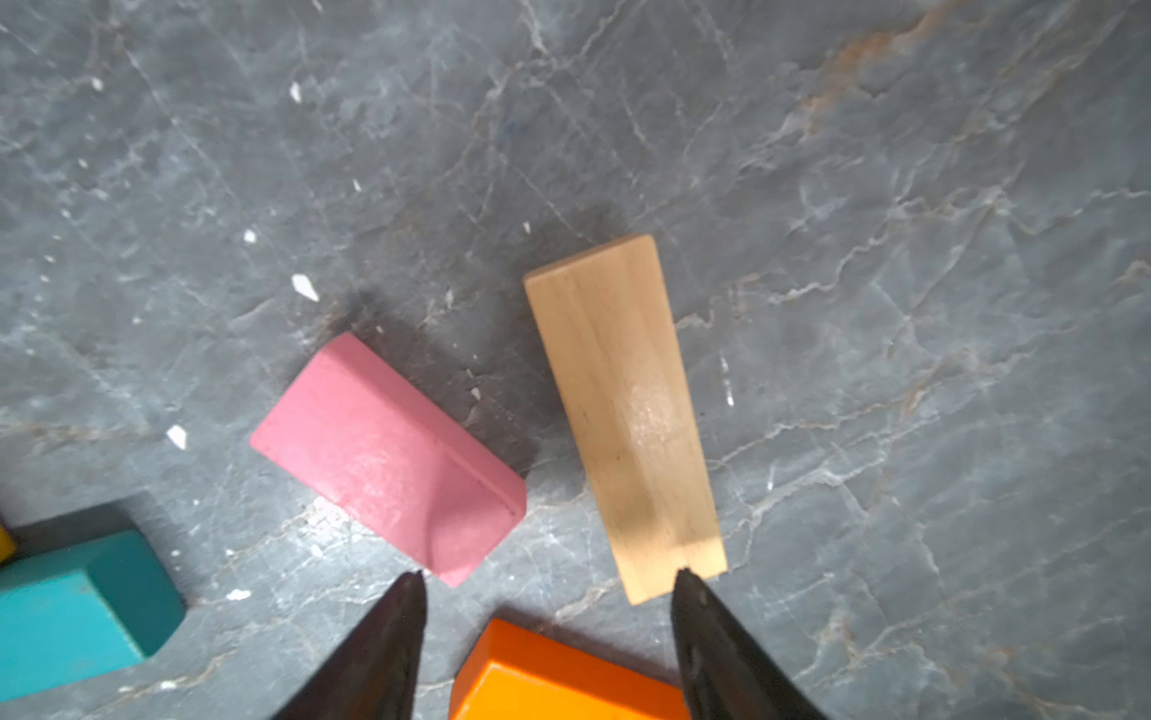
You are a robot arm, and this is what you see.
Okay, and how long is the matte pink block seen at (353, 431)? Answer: About 0.060 metres.
